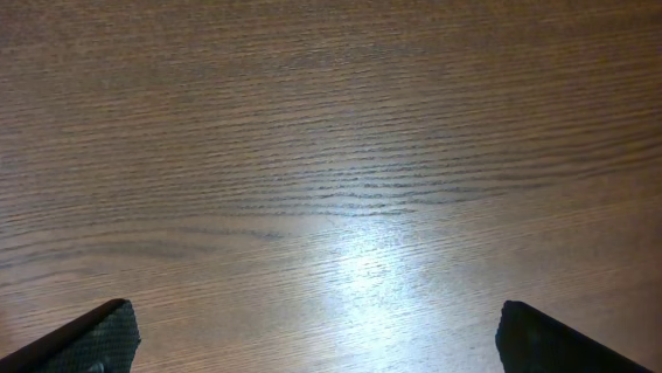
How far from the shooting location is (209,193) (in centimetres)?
18.4

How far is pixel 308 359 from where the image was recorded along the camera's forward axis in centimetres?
24.5

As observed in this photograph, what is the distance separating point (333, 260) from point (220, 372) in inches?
4.00

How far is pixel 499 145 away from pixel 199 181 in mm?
162

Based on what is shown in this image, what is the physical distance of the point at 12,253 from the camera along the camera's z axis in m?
0.171

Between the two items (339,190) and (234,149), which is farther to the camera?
(339,190)

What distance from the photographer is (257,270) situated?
0.684 feet

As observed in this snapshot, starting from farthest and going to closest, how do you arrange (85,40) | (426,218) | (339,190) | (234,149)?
(426,218)
(339,190)
(234,149)
(85,40)

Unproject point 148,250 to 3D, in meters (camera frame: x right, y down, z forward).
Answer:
(-0.093, 0.033, 0.188)

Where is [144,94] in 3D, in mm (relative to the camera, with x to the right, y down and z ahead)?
(-81, -40, 158)

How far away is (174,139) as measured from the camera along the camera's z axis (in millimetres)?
169

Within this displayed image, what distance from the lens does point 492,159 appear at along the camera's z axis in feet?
0.711

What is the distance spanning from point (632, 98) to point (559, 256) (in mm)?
107

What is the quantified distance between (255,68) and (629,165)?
238mm

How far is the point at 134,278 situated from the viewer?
0.631ft

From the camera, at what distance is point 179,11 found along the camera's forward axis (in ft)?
0.490

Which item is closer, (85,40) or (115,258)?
(85,40)

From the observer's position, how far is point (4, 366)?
60mm

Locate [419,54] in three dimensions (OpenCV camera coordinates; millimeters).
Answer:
(42, -63, 182)

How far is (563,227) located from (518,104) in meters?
0.098

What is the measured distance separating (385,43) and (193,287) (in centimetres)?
15.9

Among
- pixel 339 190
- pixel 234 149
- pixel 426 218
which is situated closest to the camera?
pixel 234 149

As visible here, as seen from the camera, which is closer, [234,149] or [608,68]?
[234,149]
